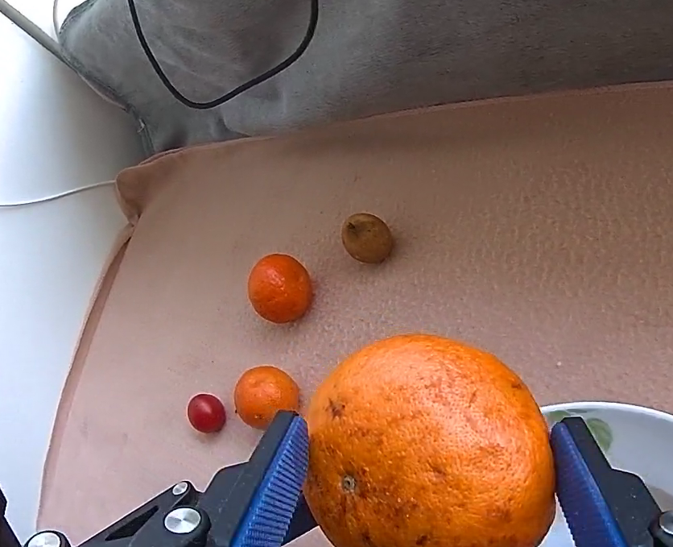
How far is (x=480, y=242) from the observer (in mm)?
249

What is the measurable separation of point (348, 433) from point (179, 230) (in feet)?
1.229

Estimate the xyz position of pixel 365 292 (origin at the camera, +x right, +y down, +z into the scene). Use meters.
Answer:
(0.016, 0.010, 0.284)

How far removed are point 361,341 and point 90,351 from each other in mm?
341

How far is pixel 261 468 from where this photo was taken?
0.310 feet

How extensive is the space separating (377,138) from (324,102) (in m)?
0.047

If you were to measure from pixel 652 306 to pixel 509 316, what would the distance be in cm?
6.8

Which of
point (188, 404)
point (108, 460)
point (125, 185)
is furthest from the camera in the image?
point (125, 185)

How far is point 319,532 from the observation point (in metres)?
0.232

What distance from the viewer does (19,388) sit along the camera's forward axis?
430 millimetres

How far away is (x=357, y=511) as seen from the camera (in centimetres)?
10.5

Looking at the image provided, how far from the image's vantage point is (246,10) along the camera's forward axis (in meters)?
0.268

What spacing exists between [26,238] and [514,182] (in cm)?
44.9

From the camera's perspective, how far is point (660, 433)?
0.137m

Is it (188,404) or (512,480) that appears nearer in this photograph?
(512,480)

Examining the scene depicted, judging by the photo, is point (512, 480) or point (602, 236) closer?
point (512, 480)

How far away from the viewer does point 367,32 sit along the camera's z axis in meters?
0.242

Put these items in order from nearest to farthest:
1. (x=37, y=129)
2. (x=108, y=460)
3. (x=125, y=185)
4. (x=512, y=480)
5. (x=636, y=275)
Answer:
(x=512, y=480)
(x=636, y=275)
(x=108, y=460)
(x=37, y=129)
(x=125, y=185)

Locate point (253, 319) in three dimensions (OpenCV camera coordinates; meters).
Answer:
(-0.057, 0.030, 0.333)

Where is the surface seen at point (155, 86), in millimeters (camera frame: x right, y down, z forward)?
(-172, -171, 417)

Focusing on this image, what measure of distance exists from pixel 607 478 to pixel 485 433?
1.15 inches

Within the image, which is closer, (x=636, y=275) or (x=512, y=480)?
(x=512, y=480)

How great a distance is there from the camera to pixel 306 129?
14.05 inches
